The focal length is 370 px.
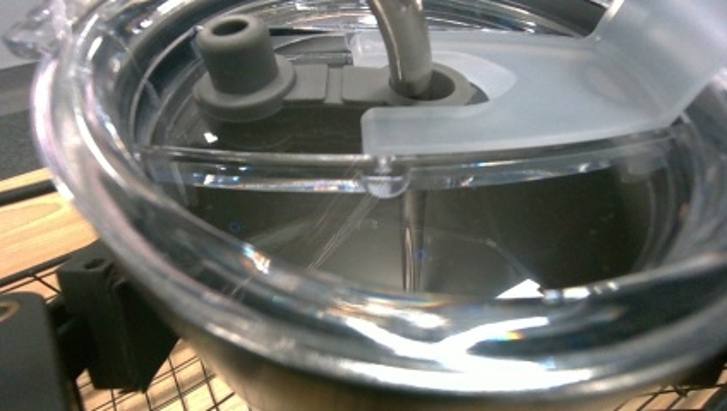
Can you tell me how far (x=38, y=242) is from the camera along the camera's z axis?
22.0 centimetres

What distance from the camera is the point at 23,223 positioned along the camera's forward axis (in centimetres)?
22.8

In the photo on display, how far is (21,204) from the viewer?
0.236m

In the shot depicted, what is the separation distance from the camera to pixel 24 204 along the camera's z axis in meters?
0.236

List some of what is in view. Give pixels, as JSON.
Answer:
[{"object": "clear plastic lid", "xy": [410, 214]}]

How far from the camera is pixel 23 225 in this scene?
0.745ft

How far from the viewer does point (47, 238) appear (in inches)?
8.72
